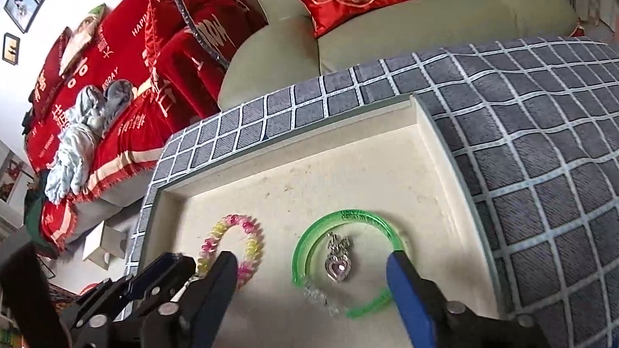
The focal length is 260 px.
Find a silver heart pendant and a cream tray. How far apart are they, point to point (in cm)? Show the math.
Silver heart pendant: at (338, 266), depth ≈ 17.2 cm
Cream tray: at (361, 171), depth ≈ 21.1 cm
Gap in the image plane ≈ 7.0 cm
Depth gap = 21.1 − 17.2 = 3.9 cm
Total distance = √(gap in the image plane² + depth gap²) = √(7.0² + 3.9²) = 8.0 cm
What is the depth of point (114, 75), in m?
1.114
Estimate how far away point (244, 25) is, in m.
1.044
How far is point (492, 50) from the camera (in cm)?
22.2
